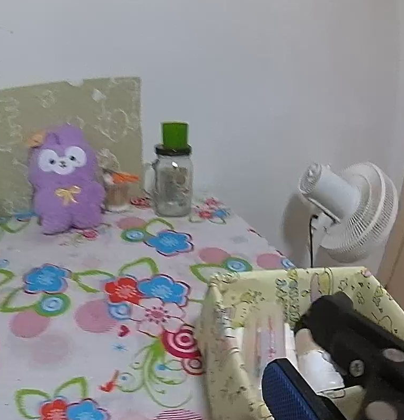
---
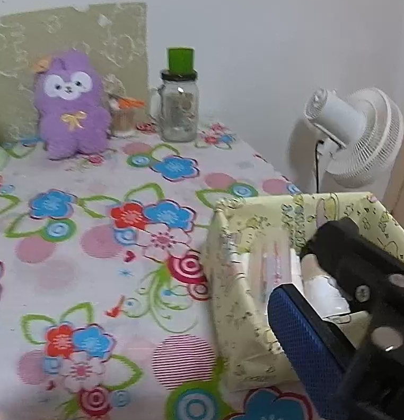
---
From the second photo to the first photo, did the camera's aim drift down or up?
up
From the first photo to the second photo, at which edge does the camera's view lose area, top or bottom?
top
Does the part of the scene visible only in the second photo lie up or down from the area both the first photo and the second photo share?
down
